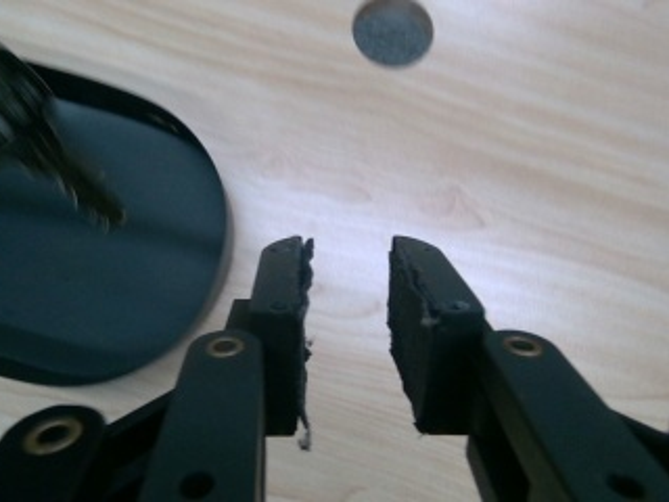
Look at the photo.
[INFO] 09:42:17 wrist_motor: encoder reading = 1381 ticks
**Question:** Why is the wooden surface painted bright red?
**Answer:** It isn't red; it's pale, light wood

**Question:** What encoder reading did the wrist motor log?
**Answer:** 1381 ticks

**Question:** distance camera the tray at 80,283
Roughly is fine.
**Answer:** About 24 cm.

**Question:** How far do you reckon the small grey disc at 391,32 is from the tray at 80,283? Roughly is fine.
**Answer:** About 23 cm.

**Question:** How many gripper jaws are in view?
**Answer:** Two

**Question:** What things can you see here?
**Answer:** Gripper jaws, a dark rounded tray-like object, a dark blurry object, a wooden surface with a round grey spot

